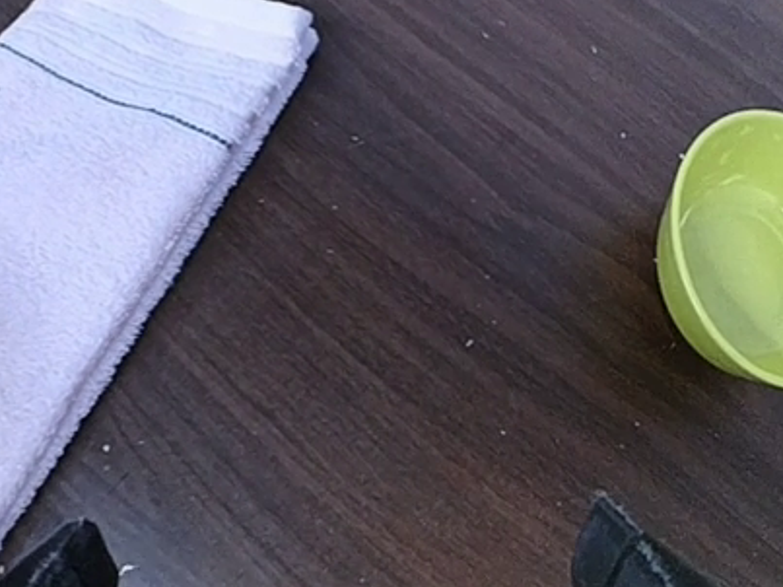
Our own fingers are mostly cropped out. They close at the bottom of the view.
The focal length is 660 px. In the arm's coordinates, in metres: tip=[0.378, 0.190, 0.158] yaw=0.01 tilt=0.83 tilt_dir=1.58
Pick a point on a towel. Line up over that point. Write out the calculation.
Towel: pixel (12, 238)
Spot straight below the gripper: (346, 519)
Offset right in the picture ≈ -0.141 m
Offset up in the picture ≈ 0.108 m
Picture right, in the arm's axes = (cos(yaw), sin(yaw)) = (cos(0.01), sin(0.01)) = (1.000, 0.010)
Picture up, in the arm's axes = (-sin(yaw), cos(yaw)) = (-0.010, 1.000)
Move = offset right × picture right + offset up × picture up = -0.141 × (1.000, 0.010) + 0.108 × (-0.010, 1.000) = (-0.142, 0.107) m
Target = tip + move = (0.378, 0.190) + (-0.142, 0.107) = (0.236, 0.297) m
Distance to move = √((-0.142)² + 0.107²) = 0.178 m
Lined up already (within 0.02 m)? 0.178 ≥ 0.02, so no
